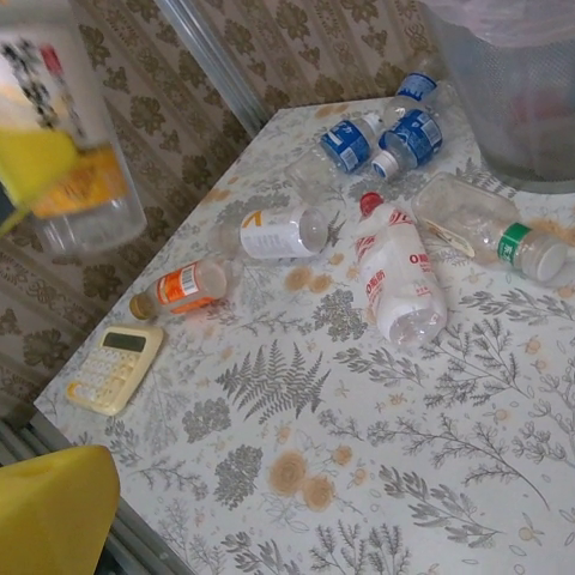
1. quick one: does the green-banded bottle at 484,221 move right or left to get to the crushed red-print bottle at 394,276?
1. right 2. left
2
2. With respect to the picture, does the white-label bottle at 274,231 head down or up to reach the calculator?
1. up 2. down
2
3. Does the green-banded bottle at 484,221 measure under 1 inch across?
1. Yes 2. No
2
